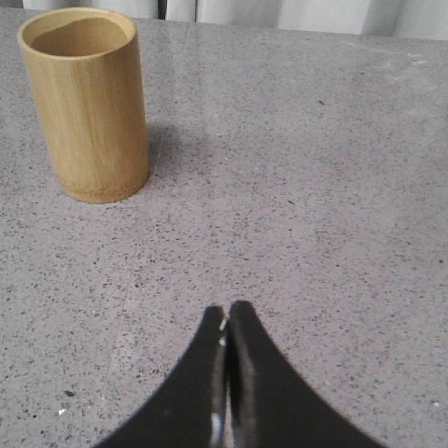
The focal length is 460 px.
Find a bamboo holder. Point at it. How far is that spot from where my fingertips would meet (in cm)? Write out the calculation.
Where the fingertips would meet: pixel (237, 339), depth ≈ 11.7 cm
Bamboo holder: pixel (86, 44), depth ≈ 36.0 cm
Ahead = object depth - fingertip depth = 36.0 - 11.7 = 24.3 cm
Right of the fingertips ≈ -11.1 cm
Down from the fingertips ≈ -16.3 cm
Straight-line distance = sqrt(ahead^2 + right^2 + down^2) = sqrt(24.3^2 + (-11.1)^2 + (-16.3)^2) = 31.3 cm
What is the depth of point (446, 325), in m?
0.32
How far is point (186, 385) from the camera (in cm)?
7.8
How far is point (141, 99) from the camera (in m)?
0.35
